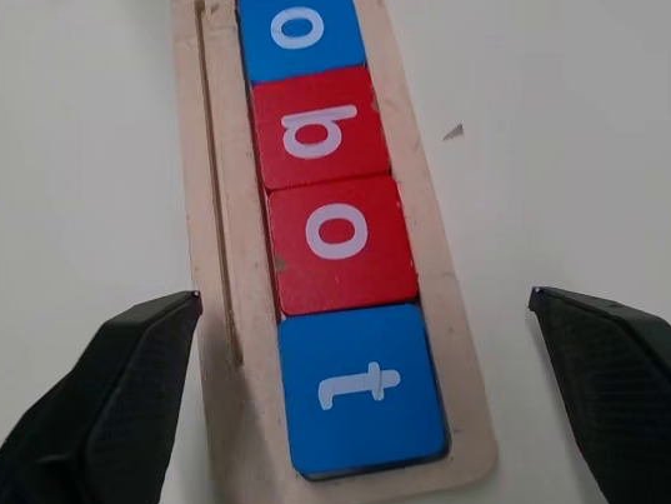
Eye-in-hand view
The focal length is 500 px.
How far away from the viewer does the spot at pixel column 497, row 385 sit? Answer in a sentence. The photo places the spot at pixel column 497, row 385 at a depth of 10.7 centimeters.
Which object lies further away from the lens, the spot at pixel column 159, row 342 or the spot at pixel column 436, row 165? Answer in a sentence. As for the spot at pixel column 159, row 342 and the spot at pixel column 436, row 165, the farther away is the spot at pixel column 436, row 165.
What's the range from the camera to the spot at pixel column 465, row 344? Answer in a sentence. Measured from the camera, the spot at pixel column 465, row 344 is 10.8 centimeters away.
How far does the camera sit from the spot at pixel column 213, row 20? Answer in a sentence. Measured from the camera, the spot at pixel column 213, row 20 is 13.3 centimeters away.
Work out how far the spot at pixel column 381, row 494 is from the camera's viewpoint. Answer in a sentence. From the lens, the spot at pixel column 381, row 494 is about 9.8 centimeters away.
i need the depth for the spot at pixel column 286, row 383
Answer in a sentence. The spot at pixel column 286, row 383 lies at roughly 9.9 centimeters from the camera.
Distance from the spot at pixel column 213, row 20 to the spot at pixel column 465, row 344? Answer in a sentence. The spot at pixel column 213, row 20 lies at a distance from the spot at pixel column 465, row 344 of about 10.6 centimeters.
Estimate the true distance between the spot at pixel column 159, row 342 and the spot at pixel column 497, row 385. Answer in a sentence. The distance separating the spot at pixel column 159, row 342 and the spot at pixel column 497, row 385 is roughly 7.1 centimeters.
